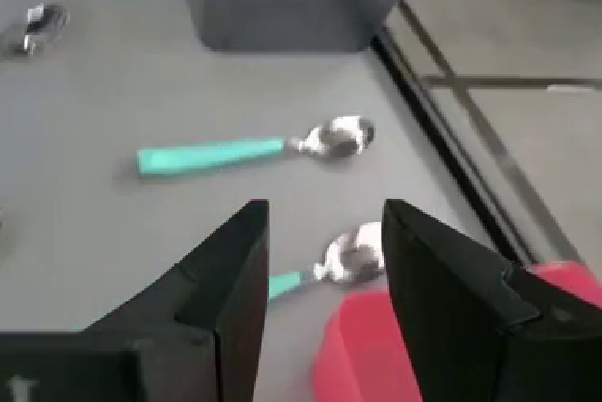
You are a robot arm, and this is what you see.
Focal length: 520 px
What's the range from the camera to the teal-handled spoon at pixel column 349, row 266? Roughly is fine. 345mm, roughly.
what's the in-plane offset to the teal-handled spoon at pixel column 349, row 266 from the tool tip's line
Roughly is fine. 30mm to the right and 145mm down should do it.
